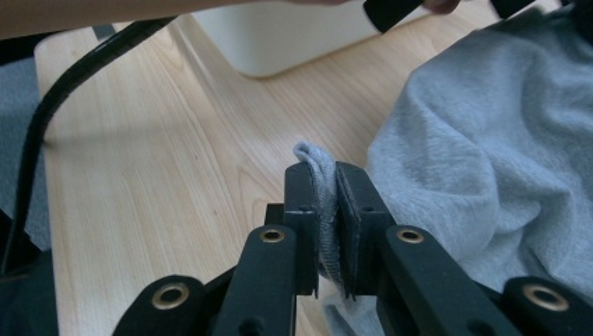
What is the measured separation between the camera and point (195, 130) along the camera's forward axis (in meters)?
0.25

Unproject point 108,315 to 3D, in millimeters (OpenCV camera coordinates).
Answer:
(-104, 82, 168)

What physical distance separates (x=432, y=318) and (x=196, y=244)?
16.7cm

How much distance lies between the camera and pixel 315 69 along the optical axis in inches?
11.36

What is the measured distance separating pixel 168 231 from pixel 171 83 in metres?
0.15

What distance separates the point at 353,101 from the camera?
0.26 m

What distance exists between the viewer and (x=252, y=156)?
23.0 centimetres

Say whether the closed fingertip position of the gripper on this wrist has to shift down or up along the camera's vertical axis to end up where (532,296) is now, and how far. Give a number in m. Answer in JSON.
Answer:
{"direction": "down", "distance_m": 0.016}

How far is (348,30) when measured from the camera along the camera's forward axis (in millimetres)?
286

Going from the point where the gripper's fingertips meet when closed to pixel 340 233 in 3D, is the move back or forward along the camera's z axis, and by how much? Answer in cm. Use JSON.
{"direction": "back", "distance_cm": 2.4}

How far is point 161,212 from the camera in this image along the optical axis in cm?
20.5

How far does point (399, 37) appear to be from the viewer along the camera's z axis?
1.032ft

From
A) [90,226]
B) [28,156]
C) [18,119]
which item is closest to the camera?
[90,226]

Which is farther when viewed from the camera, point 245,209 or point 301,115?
point 301,115

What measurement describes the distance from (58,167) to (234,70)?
16.6cm

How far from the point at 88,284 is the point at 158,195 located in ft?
0.22

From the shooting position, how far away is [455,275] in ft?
0.18

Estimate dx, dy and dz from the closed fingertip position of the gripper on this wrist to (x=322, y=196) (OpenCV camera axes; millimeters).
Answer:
(0, 3, -16)

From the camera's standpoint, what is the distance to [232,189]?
21.4 cm

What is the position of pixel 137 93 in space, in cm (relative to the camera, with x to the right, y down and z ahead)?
(-14.5, -6.9, 27.8)

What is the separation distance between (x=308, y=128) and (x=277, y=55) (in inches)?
2.90

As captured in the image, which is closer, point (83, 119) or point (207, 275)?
point (207, 275)

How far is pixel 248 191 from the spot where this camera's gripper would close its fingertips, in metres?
0.11

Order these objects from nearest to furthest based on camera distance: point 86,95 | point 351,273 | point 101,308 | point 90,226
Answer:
point 351,273
point 101,308
point 90,226
point 86,95

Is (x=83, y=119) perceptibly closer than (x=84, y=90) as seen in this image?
Yes

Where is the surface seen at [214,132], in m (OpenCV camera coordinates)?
(-0.066, -0.029, 0.246)
